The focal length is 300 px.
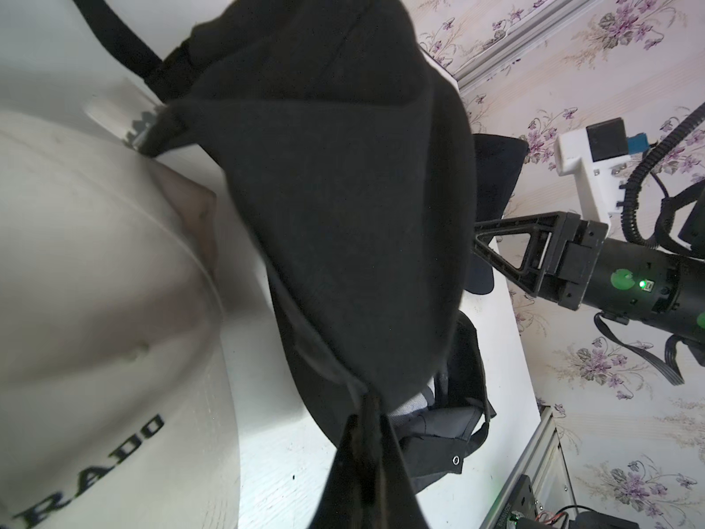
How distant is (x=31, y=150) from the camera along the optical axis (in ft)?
0.254

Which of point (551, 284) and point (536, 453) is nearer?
point (551, 284)

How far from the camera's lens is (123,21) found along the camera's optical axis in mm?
211

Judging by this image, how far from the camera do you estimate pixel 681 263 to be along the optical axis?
20.6 centimetres

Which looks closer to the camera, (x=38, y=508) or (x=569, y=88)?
(x=38, y=508)

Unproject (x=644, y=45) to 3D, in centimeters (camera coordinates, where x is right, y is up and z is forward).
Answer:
(52.2, 36.6, 49.5)

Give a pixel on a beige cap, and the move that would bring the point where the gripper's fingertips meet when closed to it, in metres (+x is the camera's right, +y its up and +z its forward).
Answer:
(66, 274), offset (-0.081, 0.047, -0.012)

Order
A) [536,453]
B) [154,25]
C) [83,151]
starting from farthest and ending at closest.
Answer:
[536,453]
[154,25]
[83,151]

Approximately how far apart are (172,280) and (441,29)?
0.705 metres

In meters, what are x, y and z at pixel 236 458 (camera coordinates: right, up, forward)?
(-0.075, -0.118, 0.198)

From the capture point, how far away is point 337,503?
6.3 centimetres

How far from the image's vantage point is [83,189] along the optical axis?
0.277 ft

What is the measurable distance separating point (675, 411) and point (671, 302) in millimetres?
505

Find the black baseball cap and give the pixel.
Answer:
(340, 206)

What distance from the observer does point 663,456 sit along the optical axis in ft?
1.683

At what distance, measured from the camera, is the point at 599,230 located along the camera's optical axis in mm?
206

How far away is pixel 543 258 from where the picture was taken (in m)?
0.233

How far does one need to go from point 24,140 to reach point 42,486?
91 millimetres

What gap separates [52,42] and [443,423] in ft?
1.288
